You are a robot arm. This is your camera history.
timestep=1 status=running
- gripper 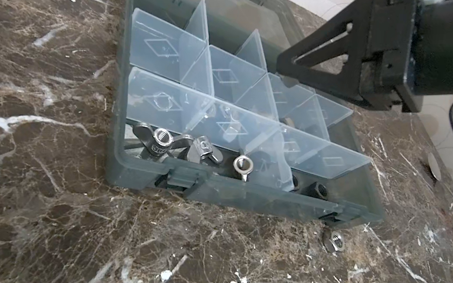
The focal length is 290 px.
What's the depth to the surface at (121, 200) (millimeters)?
around 217 millimeters
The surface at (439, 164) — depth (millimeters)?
around 677 millimeters
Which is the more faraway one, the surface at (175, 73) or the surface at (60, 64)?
the surface at (175, 73)
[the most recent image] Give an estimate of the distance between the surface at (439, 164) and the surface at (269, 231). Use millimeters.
around 541 millimeters
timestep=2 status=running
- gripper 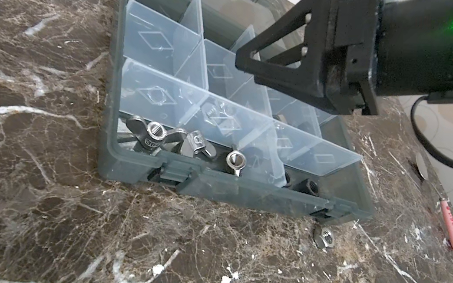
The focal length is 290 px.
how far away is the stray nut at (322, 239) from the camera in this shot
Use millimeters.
around 334 millimeters
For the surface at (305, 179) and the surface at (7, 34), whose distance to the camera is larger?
the surface at (305, 179)
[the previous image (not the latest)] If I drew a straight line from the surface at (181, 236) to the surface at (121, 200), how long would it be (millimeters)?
around 57 millimeters
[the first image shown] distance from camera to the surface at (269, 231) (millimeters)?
around 298 millimeters
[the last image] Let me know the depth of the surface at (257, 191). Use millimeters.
around 251 millimeters
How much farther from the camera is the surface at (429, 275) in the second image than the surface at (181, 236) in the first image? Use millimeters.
233 millimeters
